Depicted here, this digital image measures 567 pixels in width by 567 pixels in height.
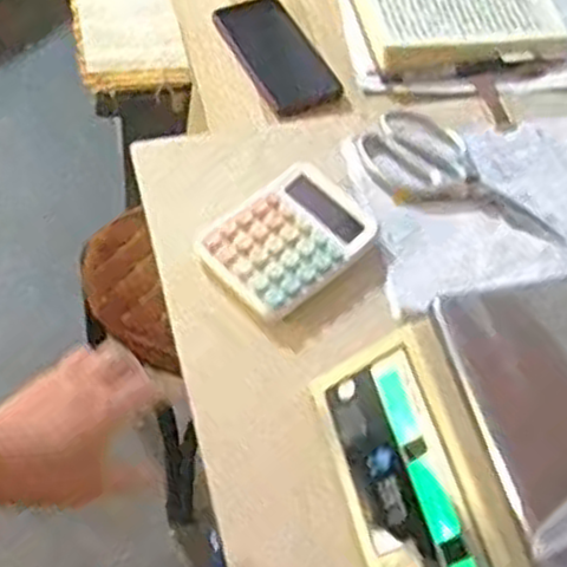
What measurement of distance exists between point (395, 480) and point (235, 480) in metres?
0.119

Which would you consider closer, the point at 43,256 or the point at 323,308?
the point at 323,308

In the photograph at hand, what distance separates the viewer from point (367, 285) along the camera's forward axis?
774 mm

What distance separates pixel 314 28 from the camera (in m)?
0.963

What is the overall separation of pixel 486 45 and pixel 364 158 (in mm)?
211

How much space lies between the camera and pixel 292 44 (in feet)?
3.080

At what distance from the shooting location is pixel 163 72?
4.331 feet

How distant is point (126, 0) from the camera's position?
138.0 centimetres

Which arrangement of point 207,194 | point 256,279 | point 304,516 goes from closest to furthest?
point 304,516, point 256,279, point 207,194

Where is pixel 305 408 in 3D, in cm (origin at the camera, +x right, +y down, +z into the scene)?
(1.7, 9.5, 67.0)

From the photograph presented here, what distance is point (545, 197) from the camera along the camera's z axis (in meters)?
0.851

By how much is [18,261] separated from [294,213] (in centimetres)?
99.7

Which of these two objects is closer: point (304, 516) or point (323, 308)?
point (304, 516)

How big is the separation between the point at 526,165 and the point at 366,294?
8.85 inches

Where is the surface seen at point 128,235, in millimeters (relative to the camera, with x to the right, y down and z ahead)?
(-207, -64, 1165)

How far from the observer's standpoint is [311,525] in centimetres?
62.9

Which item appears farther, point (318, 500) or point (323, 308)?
point (323, 308)

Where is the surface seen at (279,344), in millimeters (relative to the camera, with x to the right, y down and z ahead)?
(-4, 52, 743)

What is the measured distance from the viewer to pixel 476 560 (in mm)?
575

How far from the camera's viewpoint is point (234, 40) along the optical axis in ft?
3.102

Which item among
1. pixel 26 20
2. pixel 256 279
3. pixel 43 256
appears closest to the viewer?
pixel 256 279

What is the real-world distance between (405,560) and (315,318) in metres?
0.230

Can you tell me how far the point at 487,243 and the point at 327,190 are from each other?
150 mm
